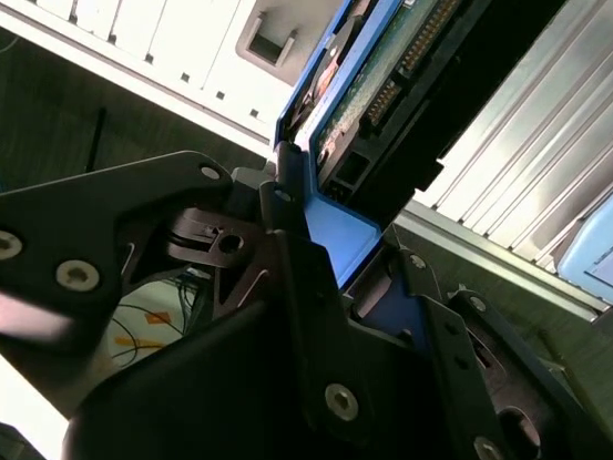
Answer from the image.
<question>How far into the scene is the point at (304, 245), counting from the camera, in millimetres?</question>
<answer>98 millimetres or so.</answer>
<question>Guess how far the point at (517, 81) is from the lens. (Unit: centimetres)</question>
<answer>I'd estimate 45.0 centimetres.</answer>
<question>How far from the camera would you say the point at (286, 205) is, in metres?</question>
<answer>0.116 metres from the camera.</answer>
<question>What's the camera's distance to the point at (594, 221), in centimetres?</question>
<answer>About 48.8 centimetres from the camera.</answer>
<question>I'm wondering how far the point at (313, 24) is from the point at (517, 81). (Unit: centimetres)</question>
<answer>It comes to 21.6 centimetres.</answer>
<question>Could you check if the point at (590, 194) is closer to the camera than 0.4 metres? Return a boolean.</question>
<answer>False</answer>
